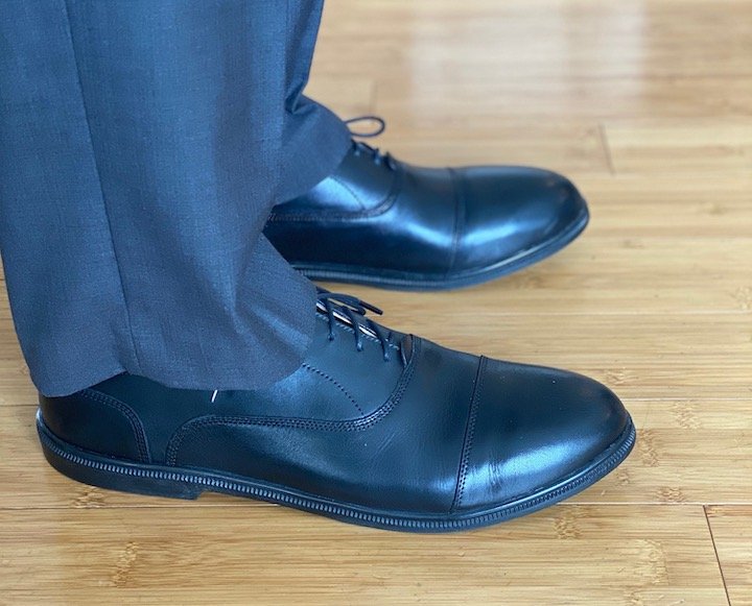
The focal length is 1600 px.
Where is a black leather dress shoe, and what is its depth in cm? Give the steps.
Location: (355, 434)
Edges: (42, 434), (631, 434)
Apparent span = 631 - 42 = 589 px
True span ~ 29.8 cm
Depth = focal length * true span / apparent span = 1600 * 29.8 / 589 = 81.0 cm
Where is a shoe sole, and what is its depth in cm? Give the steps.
Location: (300, 500)
Edges: (49, 462), (605, 475)
Apparent span = sqrt((605 - 49)**2 + (475 - 462)**2) = 556 px
True span ~ 28.5 cm
Depth = focal length * true span / apparent span = 1600 * 28.5 / 556 = 82.0 cm
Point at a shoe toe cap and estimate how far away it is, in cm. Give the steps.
Location: (533, 433)
Edges: (460, 477), (608, 389)
Apparent span = sqrt((608 - 460)**2 + (477 - 389)**2) = 172 px
True span ~ 8.7 cm
Depth = focal length * true span / apparent span = 1600 * 8.7 / 172 = 80.9 cm
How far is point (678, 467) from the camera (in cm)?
84.7
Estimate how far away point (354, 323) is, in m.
0.817
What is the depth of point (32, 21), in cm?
67.4
